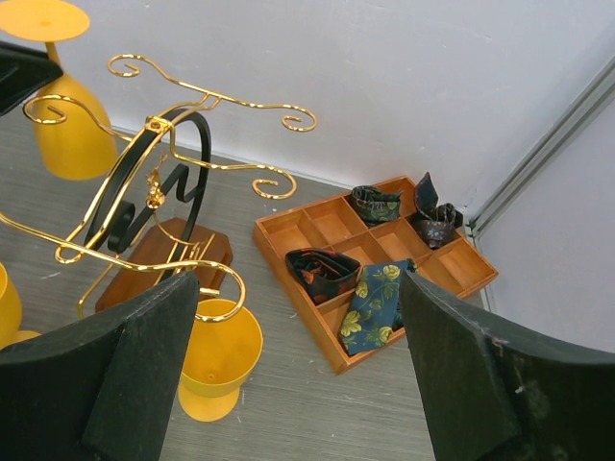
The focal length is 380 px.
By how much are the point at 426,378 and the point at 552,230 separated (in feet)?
2.071

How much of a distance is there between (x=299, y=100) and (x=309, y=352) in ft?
1.399

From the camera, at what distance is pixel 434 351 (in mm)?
110

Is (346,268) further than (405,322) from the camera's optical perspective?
Yes

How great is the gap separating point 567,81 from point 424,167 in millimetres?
260

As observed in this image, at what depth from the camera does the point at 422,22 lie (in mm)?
551

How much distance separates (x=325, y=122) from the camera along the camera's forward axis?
0.694 m

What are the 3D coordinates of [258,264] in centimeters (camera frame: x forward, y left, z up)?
(60.5, 7.1, -4.8)

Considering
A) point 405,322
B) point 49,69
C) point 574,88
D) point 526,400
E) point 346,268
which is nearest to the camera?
point 526,400

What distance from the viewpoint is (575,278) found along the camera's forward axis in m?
0.555

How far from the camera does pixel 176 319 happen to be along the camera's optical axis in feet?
0.412

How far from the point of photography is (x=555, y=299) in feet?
1.900

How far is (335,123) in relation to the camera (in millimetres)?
693

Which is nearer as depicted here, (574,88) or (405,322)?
(405,322)

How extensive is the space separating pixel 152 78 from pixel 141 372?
684mm

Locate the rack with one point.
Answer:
[140,265]

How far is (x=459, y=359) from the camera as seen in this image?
0.093 m

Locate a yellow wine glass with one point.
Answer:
[72, 134]

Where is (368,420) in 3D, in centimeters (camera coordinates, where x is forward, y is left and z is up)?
(49.2, -8.7, -24.3)
